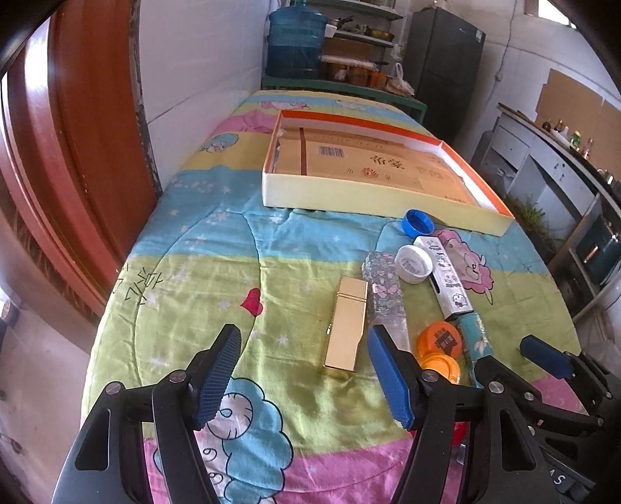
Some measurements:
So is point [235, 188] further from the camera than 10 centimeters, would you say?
yes

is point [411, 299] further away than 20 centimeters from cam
no

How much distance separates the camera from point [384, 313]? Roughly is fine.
13 centimeters

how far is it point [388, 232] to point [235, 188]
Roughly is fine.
15 centimeters

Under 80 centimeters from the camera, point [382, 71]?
no

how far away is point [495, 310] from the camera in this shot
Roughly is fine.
16 centimeters

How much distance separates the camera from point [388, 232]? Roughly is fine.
20 centimeters

